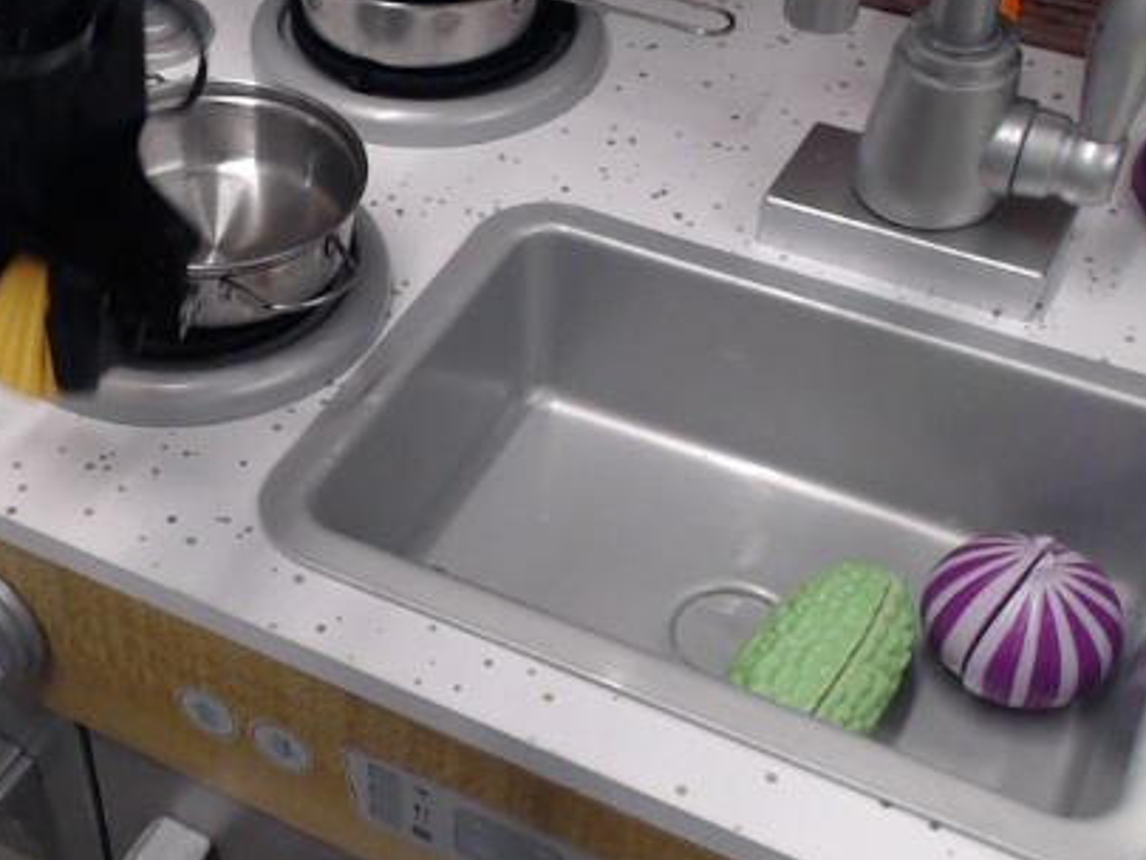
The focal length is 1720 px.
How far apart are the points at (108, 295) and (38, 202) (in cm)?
2.9
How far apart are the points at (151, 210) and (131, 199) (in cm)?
0.6
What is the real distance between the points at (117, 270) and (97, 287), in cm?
0.7
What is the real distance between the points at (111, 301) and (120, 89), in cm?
5.3
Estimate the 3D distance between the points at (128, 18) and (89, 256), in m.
0.059
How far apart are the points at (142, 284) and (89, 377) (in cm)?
3.7
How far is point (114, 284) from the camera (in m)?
0.433
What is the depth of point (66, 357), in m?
0.456
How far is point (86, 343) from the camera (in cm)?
44.5
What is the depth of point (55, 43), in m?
0.390
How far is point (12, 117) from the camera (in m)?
0.402
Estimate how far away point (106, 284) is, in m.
0.429
